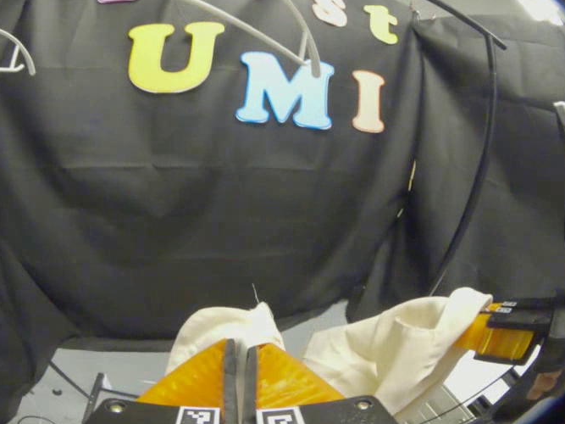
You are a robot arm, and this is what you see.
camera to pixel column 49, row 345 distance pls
638 millimetres.
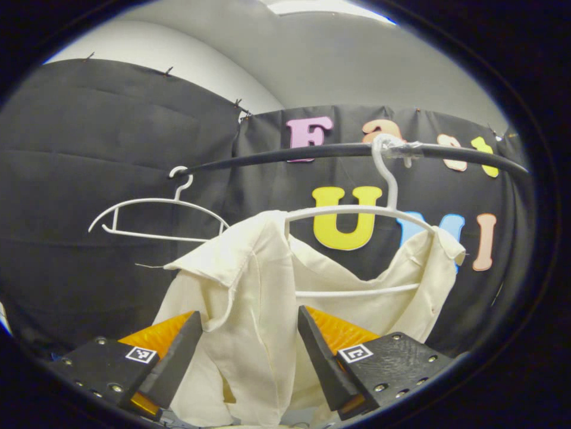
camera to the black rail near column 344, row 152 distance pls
221 millimetres.
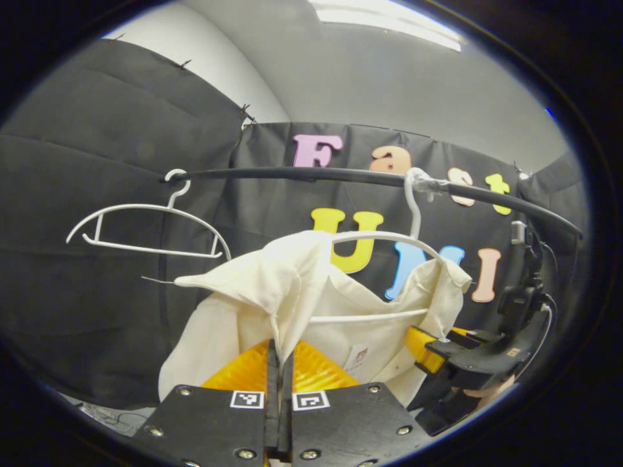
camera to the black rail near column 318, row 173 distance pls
273 millimetres.
